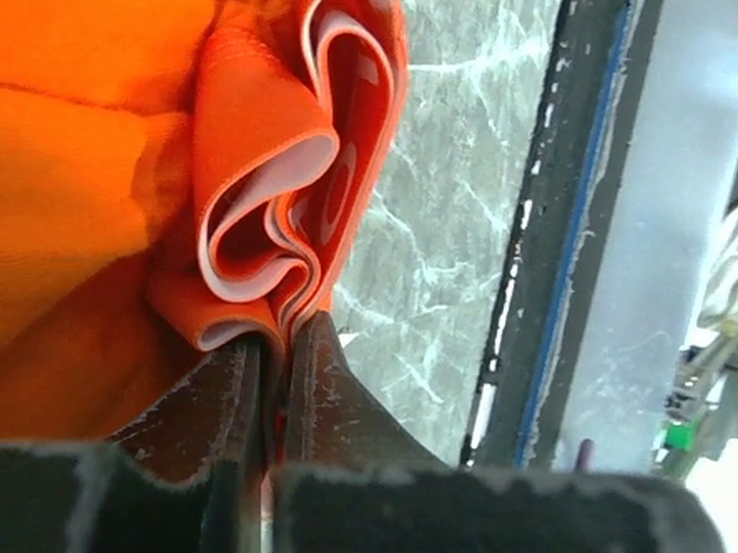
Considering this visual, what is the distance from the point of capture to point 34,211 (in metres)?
0.092

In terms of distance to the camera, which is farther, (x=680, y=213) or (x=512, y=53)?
(x=680, y=213)

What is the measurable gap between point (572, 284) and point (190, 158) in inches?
11.25

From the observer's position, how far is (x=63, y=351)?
110 mm

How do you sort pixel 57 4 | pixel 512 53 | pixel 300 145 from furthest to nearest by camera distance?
pixel 512 53
pixel 300 145
pixel 57 4

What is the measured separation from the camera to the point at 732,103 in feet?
2.068

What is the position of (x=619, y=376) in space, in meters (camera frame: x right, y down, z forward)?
(0.178, 0.071, 0.531)

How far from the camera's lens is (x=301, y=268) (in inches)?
4.96

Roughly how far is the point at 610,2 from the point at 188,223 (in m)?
0.268

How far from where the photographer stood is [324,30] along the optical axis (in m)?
0.115

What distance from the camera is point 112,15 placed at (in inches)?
3.80

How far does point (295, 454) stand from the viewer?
78 millimetres

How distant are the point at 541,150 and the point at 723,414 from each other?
32.36 inches

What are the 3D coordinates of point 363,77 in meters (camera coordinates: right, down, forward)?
(-0.001, -0.035, 0.125)

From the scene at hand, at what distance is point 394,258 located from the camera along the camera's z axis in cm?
22.4

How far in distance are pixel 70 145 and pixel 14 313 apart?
0.024 m

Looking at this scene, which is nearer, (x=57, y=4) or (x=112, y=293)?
(x=57, y=4)

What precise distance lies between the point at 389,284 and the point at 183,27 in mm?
130

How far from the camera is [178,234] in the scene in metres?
0.117

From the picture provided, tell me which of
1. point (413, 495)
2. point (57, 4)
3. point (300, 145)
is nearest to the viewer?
point (413, 495)

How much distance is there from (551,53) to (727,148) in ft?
1.525

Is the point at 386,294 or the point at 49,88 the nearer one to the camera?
the point at 49,88

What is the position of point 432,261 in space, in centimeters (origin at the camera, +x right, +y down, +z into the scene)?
(2.1, -0.5, 24.7)
